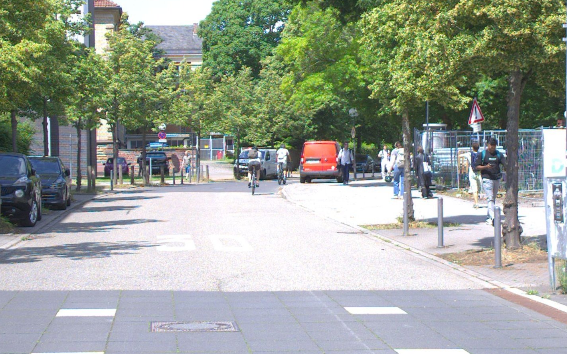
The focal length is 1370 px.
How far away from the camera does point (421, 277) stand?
56.4 ft

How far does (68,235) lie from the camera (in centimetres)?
2624

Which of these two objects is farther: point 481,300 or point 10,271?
point 10,271

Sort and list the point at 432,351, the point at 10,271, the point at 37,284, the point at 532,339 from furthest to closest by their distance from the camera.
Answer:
the point at 10,271 → the point at 37,284 → the point at 532,339 → the point at 432,351

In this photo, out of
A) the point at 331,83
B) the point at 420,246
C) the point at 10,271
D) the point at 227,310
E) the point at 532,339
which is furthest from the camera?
the point at 331,83

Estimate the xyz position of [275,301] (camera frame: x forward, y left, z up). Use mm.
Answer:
(14472, 79, -1314)

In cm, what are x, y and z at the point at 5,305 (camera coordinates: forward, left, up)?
(1390, 282, -130)

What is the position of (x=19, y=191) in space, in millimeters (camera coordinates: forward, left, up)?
(28434, 5494, -304)

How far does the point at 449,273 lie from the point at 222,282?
3295mm

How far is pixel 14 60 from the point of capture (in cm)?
2514

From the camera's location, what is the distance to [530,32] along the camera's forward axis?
57.1 ft

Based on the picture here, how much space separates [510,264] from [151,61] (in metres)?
47.7

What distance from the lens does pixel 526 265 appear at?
1841 cm

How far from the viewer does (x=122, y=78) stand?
169 feet

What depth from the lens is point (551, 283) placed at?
16296mm

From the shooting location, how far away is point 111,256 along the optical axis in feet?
65.7

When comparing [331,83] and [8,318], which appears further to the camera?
[331,83]

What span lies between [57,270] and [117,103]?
33823 mm

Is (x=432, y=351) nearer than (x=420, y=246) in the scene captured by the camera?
Yes

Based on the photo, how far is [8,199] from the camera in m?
28.0

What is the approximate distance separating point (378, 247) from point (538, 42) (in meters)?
5.55

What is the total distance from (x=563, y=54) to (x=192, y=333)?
781 centimetres

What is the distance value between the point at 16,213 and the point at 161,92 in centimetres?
3032
